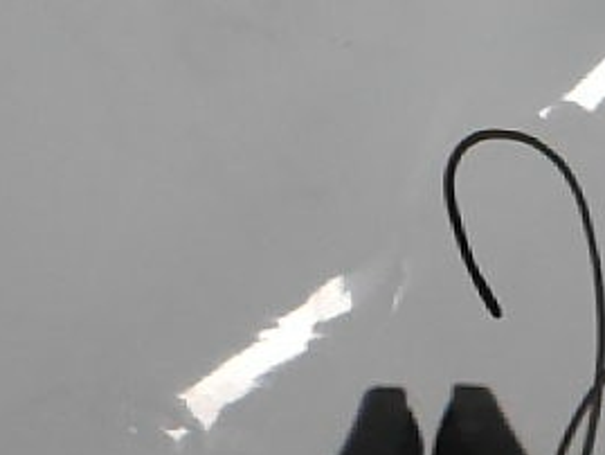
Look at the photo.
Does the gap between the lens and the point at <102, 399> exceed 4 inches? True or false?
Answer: true
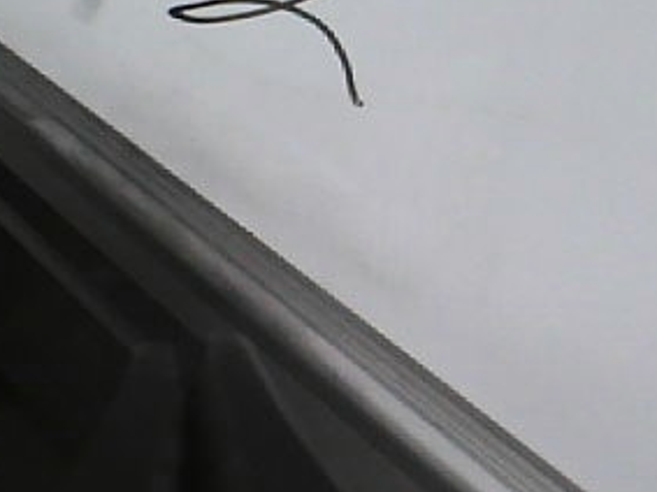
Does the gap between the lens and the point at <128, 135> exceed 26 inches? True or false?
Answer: false
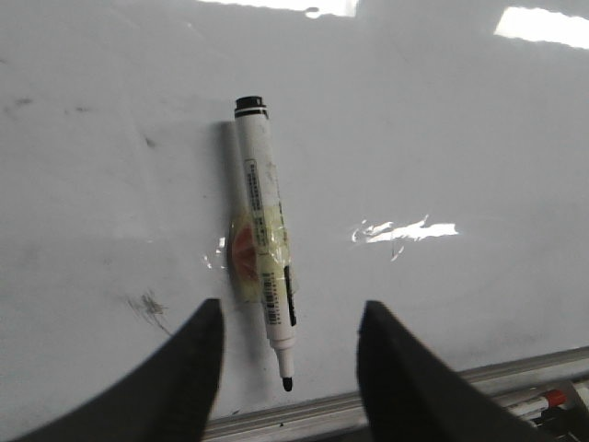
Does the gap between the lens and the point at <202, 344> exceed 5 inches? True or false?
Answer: false
